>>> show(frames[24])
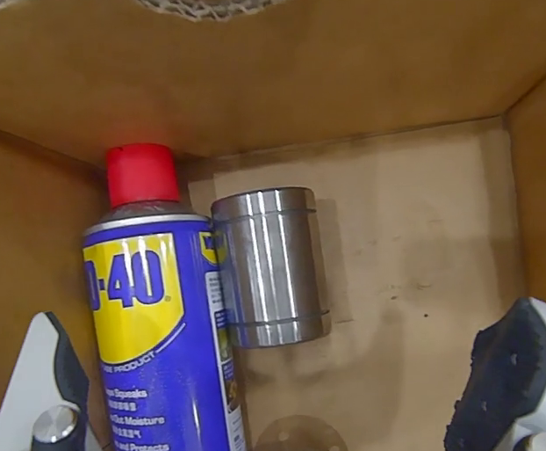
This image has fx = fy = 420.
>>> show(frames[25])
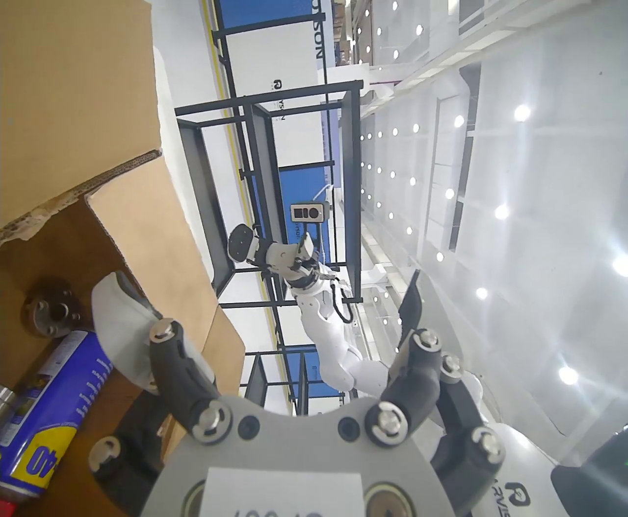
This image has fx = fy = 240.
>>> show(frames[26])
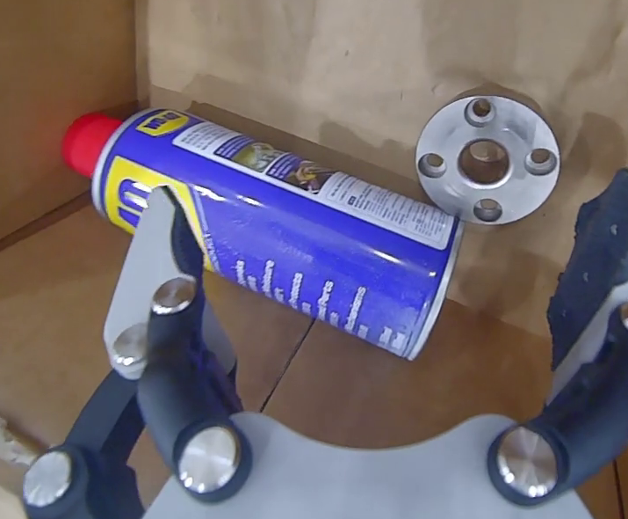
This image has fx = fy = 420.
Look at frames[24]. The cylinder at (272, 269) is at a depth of 183 millimeters.
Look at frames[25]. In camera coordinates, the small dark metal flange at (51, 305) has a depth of 250 millimeters.
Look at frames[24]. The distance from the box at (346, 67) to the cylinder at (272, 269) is 83 millimeters.
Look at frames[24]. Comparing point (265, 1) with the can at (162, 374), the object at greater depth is the can at (162, 374).
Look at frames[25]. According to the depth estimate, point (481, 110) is 3805 millimeters from the camera.
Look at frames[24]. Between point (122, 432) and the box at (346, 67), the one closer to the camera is the box at (346, 67).
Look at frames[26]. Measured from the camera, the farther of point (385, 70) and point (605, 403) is point (385, 70).
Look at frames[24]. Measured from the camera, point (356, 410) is 221 millimeters away.
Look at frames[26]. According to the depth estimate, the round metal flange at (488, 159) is 172 millimeters from the camera.
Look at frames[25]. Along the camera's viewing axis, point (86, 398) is 231 millimeters out.
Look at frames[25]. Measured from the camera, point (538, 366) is 3731 millimeters away.
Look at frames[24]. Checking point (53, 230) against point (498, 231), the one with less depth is point (53, 230).
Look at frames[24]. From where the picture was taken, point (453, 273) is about 221 millimeters away.
